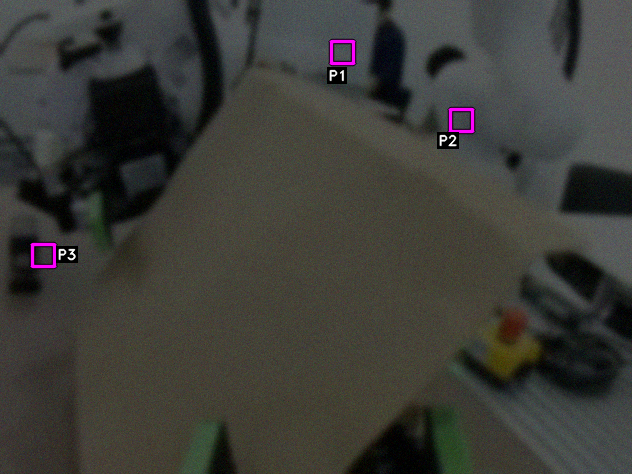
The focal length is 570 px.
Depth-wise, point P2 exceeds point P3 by 9.4 in.
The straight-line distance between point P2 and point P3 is 23.1 in.
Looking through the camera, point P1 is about 94.1 in away.
